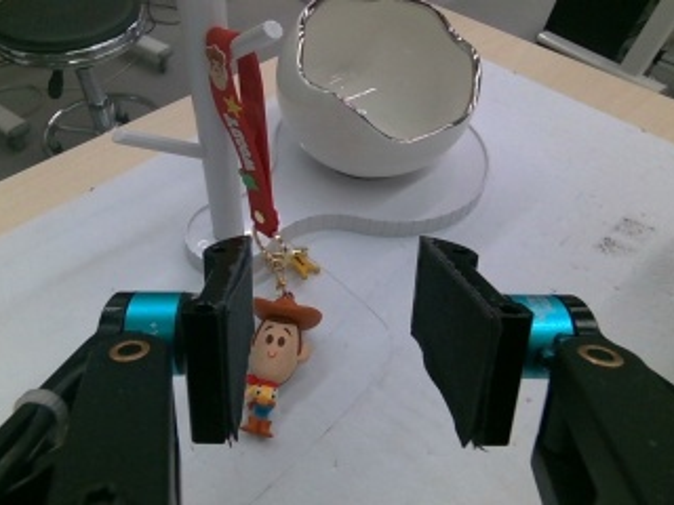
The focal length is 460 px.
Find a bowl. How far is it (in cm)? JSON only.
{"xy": [378, 66], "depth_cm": 34.6}
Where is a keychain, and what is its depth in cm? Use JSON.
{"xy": [279, 346], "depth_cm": 23.7}
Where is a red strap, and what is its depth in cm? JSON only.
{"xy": [243, 110], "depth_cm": 19.9}
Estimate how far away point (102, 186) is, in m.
0.340
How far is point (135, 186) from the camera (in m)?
0.340
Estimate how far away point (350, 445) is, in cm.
22.8
